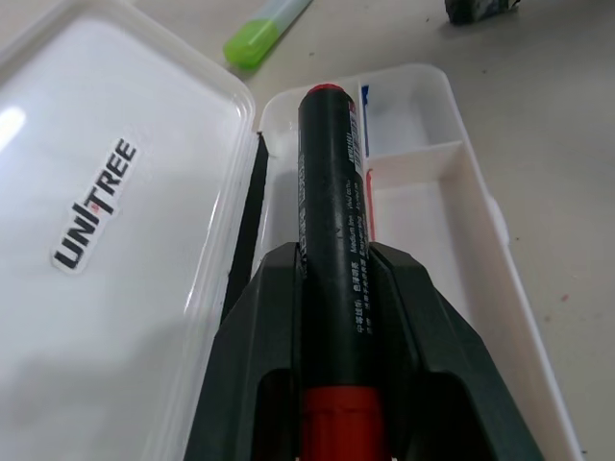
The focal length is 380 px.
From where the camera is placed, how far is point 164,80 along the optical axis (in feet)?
0.484

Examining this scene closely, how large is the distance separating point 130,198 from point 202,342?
4.9 centimetres

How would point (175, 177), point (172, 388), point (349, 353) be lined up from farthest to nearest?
point (175, 177)
point (172, 388)
point (349, 353)

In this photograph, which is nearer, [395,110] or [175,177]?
[175,177]

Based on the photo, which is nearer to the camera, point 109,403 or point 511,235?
point 109,403

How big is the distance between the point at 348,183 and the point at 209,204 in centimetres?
5.5

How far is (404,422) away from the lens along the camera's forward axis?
64mm

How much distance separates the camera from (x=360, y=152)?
0.119 m

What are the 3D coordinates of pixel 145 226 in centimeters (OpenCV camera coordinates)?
(-4.9, -0.2, 11.5)

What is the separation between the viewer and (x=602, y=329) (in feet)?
0.323

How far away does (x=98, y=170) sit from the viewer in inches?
4.41

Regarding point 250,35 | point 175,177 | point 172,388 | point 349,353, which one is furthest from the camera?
point 250,35

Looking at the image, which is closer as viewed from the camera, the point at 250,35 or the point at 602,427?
the point at 602,427

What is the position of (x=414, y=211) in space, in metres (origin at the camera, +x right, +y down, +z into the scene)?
(0.039, -0.007, 0.137)

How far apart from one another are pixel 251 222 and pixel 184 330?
5.3 centimetres

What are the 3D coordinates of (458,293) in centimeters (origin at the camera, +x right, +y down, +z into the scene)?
(4.6, 1.9, 11.5)

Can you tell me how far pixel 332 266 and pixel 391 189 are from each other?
70 mm

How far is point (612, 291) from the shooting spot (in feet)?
0.342

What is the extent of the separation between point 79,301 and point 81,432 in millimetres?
30

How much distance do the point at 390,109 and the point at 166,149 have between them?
0.101m

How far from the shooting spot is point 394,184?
0.146 meters

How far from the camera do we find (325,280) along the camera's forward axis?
0.083 m

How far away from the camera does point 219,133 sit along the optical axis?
0.156 metres
